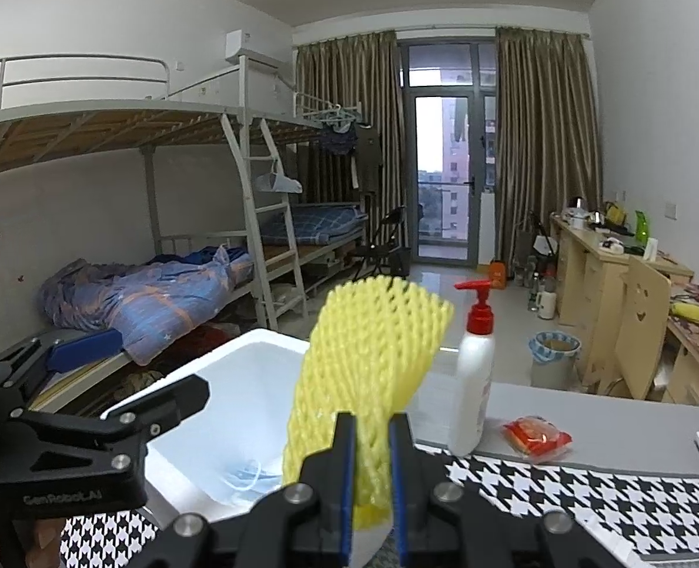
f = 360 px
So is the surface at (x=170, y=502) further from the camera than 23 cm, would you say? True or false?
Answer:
false
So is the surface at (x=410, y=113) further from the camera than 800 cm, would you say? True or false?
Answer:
false
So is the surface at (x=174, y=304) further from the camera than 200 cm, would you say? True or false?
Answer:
false
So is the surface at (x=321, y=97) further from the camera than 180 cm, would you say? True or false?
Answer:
true
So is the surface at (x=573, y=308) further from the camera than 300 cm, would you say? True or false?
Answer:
false
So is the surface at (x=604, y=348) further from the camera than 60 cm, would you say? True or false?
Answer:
true
